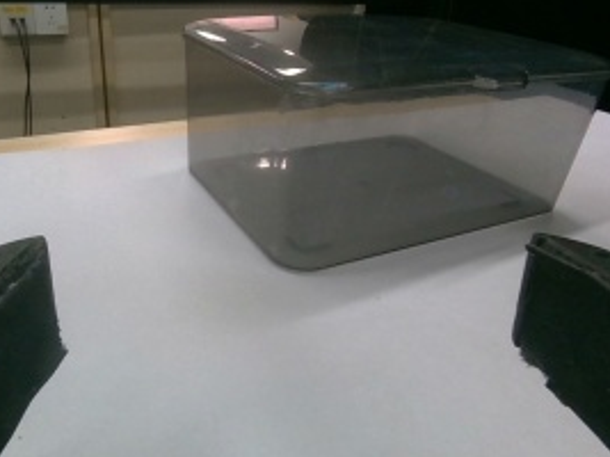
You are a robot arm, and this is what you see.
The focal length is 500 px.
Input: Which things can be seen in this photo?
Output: There is a translucent grey box, a white table surface, two black gripper fingers, and a wall socket with cables.
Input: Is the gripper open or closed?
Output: The gripper is open.
Input: Depth of pixel (311, 21) from the viewer?
Output: Roughly 337 millimeters.
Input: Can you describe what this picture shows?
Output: A see-through grey plastic box sits on a white tabletop, with two dark gripper fingers at the sides and a wall socket in the background.
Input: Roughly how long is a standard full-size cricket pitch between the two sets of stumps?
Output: About 20 metres (22 yards)
